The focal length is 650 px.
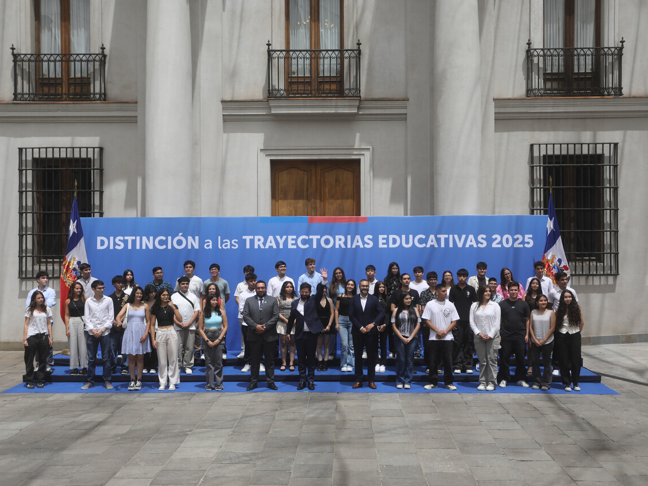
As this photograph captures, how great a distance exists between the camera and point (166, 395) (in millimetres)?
10701

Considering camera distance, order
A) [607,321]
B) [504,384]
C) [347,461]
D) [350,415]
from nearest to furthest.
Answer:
[347,461] → [350,415] → [504,384] → [607,321]

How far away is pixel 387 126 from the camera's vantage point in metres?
15.5

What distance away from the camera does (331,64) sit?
15.7 meters

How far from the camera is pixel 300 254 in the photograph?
1302 cm

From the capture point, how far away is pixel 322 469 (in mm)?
7043

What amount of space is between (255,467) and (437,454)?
212 cm

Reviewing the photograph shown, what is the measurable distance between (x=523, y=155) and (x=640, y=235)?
3.31 metres

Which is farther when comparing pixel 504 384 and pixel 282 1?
pixel 282 1

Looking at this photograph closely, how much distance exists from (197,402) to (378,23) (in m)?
9.92

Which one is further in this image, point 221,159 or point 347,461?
point 221,159

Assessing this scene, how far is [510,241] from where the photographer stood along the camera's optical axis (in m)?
12.8

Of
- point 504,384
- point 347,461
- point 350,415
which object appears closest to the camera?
point 347,461

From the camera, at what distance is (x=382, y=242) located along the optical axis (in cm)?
1289

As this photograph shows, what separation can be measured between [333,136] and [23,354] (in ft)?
28.7

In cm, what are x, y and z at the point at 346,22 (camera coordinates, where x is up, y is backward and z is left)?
(531, -1558, -55)

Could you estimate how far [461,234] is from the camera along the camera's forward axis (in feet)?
42.1

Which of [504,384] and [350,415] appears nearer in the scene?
[350,415]

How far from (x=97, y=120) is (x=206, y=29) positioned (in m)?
3.41

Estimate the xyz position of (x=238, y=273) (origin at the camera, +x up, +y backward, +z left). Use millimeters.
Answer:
(-613, -13019, 1718)

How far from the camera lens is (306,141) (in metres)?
15.5

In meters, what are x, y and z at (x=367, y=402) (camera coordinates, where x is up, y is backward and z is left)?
(-2.50, -10.14, -0.69)

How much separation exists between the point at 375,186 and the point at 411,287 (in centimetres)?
406
